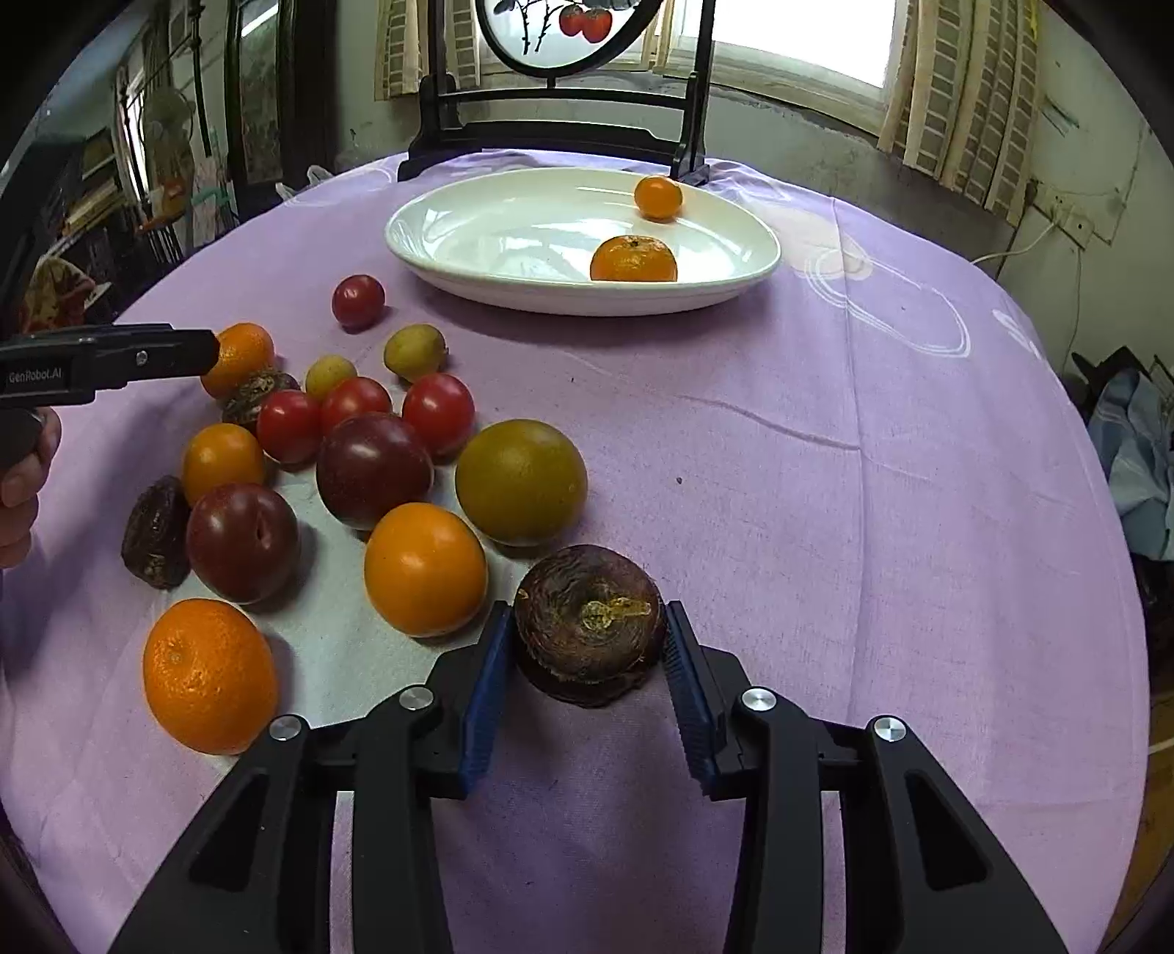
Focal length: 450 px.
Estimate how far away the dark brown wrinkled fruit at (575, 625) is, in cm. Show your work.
True size ≈ 3.6 cm
Edge pixels: (516, 625), (663, 625)
Apparent size = 663 - 516 = 147 px
Depth = focal length · true size / apparent size = 450 · 3.6 / 147 = 11.0 cm
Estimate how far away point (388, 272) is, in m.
0.251
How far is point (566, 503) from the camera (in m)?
0.124
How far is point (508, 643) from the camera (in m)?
0.107
